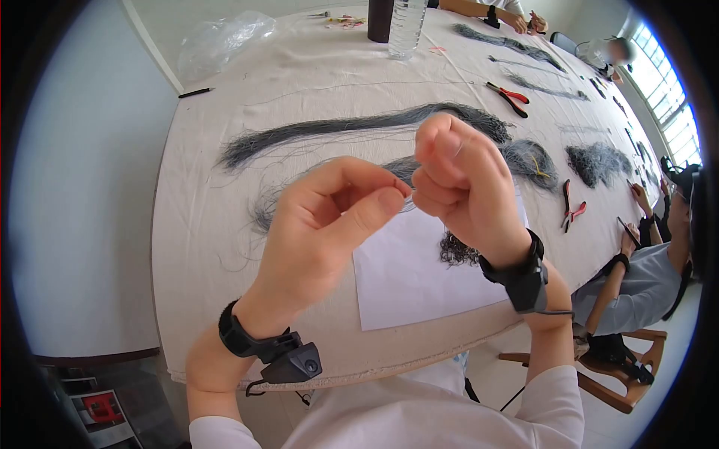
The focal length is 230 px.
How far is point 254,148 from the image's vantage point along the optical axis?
1.082 feet

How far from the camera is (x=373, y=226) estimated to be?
133 mm

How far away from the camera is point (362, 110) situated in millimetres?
359

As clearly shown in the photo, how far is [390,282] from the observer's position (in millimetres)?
285

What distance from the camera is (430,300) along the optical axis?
27.9 cm

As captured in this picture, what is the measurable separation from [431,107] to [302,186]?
0.34 meters

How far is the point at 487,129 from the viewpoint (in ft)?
1.16

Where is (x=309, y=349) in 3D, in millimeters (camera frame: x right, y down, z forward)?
(-42, 105, 169)

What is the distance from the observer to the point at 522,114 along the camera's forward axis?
1.223 ft

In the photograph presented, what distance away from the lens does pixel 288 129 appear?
0.34 m

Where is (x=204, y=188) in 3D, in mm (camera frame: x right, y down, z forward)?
(-258, -62, 315)

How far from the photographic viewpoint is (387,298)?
0.916 ft

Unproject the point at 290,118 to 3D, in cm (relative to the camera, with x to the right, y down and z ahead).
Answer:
(-11.8, -18.6, 35.4)

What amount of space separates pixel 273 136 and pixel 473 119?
14.13 inches

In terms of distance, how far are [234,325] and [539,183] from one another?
50.0cm
